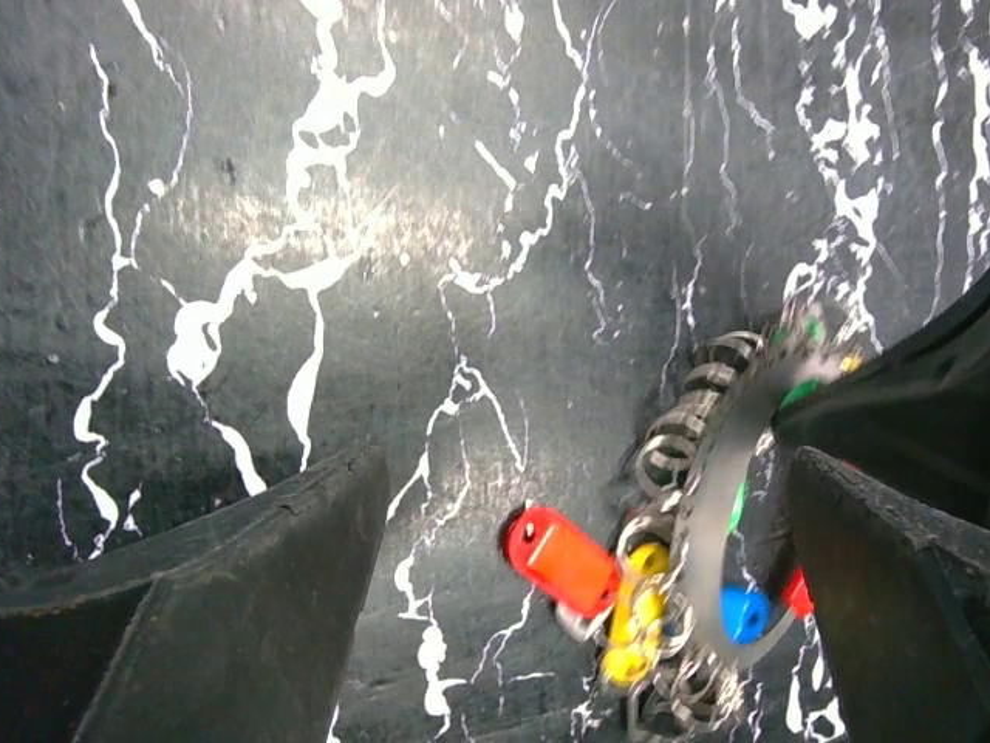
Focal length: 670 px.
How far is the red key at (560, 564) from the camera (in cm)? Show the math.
Real size ≈ 2.2 cm
Edge pixels: (541, 589), (584, 536)
Apparent size = √((584 - 541)² + (589 - 536)²) = 68 px
Distance = focal length × real size / apparent size = 670 × 2.2 / 68 = 21.7 cm
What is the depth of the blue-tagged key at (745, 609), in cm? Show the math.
Real size ≈ 2.2 cm
Edge pixels: (745, 588), (745, 643)
Apparent size = 643 - 588 = 55 px
Distance = focal length × real size / apparent size = 670 × 2.2 / 55 = 26.8 cm
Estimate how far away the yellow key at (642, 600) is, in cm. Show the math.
Real size ≈ 5.2 cm
Edge pixels: (623, 686), (655, 544)
Apparent size = √((655 - 623)² + (686 - 544)²) = 146 px
Distance = focal length × real size / apparent size = 670 × 5.2 / 146 = 23.9 cm
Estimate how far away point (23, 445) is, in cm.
14.9
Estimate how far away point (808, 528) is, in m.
0.134
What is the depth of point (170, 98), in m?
0.159
